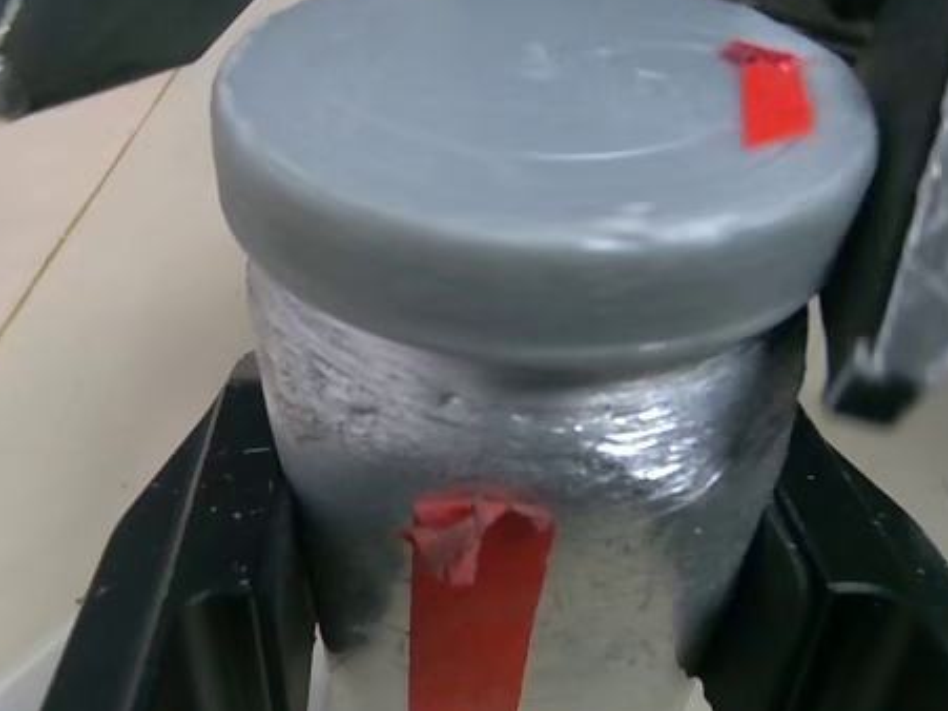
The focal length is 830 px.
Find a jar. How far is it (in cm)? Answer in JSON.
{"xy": [520, 587], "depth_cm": 5.9}
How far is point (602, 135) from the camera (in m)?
0.054
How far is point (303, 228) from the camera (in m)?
0.051
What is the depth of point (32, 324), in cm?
33.0
